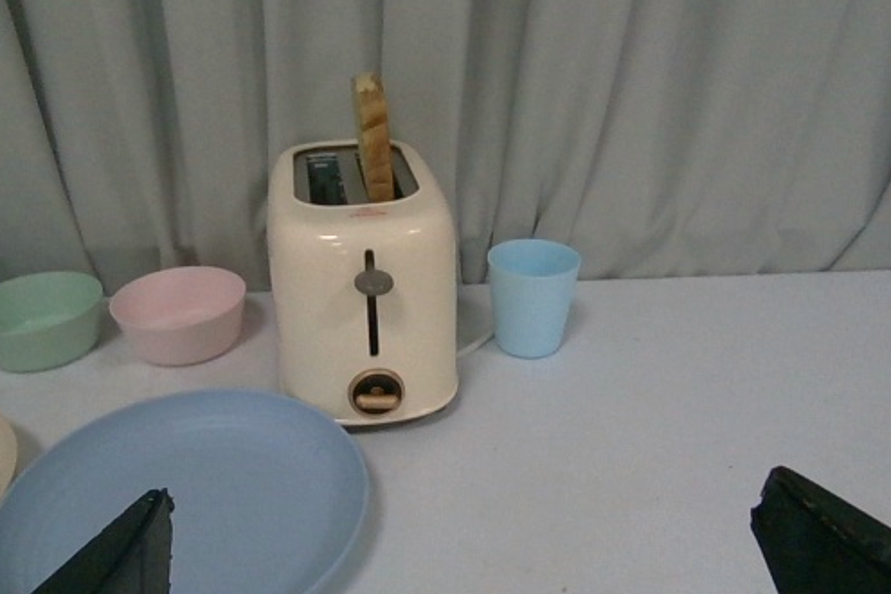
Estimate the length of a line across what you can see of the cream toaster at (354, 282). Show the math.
Actual size ≈ 12.6 cm
Edges: (272, 288), (455, 276)
Size in the image = sqrt((455 - 272)^2 + (288 - 276)^2) = 183 px
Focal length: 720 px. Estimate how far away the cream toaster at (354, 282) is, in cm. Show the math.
Depth = focal length * actual size / size in the image = 720 * 12.6 / 183 = 49.6 cm
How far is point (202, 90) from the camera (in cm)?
60.4
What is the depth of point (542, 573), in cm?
42.0
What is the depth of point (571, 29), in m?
0.582
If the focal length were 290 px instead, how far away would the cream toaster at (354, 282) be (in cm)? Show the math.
Depth = focal length * actual size / size in the image = 290 * 12.6 / 183 = 20.0 cm
